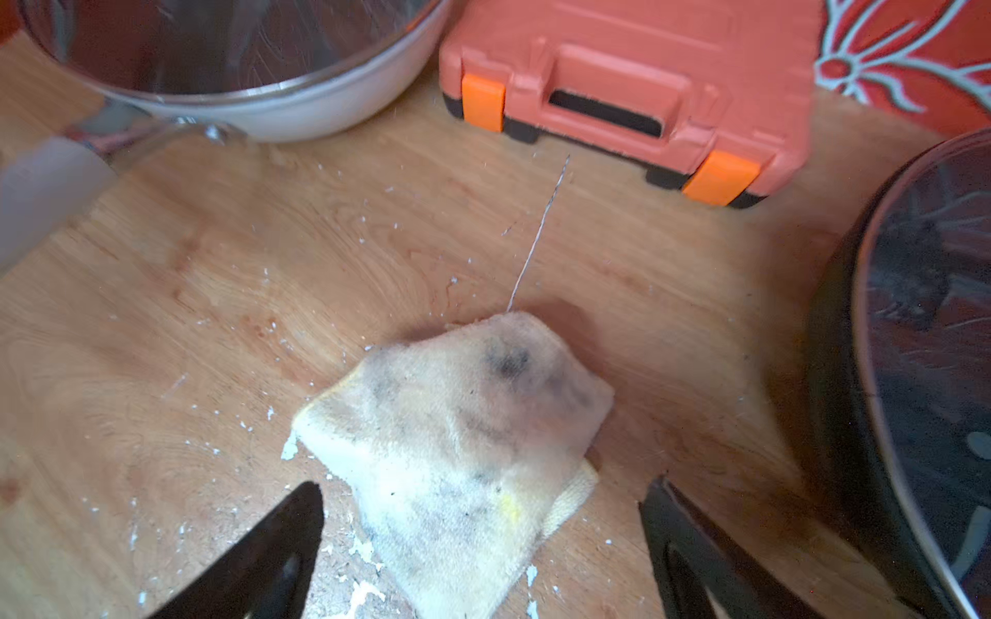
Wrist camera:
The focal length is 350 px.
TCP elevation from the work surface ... 5.3 inches
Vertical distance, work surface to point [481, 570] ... 0.7 inches
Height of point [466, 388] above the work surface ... 1.7 inches
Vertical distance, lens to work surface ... 9.5 inches
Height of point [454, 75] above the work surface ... 1.8 inches
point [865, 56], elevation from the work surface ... 0.6 inches
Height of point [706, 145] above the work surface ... 2.1 inches
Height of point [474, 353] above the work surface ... 1.8 inches
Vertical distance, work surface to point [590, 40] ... 2.3 inches
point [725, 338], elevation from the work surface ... 0.0 inches
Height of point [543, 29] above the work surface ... 2.3 inches
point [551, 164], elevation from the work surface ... 0.0 inches
